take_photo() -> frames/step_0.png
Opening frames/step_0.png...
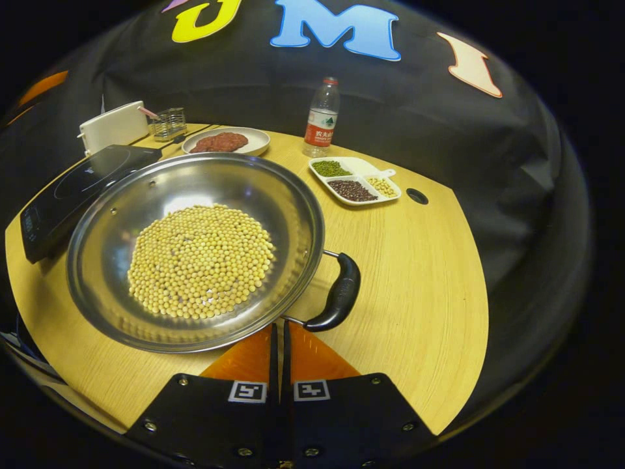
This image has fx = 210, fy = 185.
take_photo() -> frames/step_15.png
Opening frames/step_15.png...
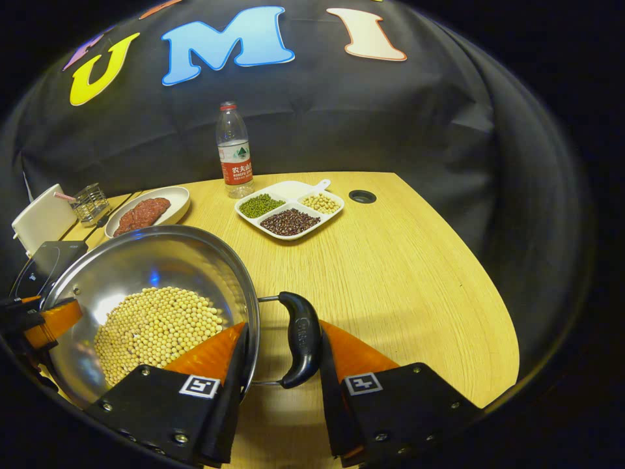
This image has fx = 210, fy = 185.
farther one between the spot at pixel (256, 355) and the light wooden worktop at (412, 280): The light wooden worktop at (412, 280).
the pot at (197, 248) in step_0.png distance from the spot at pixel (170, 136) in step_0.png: 49.5 centimetres.
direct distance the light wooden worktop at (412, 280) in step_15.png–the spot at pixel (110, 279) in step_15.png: 38.9 centimetres.
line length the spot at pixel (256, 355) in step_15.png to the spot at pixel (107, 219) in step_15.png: 52.5 centimetres.
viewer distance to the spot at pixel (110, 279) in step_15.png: 16.4 centimetres.
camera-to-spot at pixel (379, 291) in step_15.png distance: 22.6 centimetres.
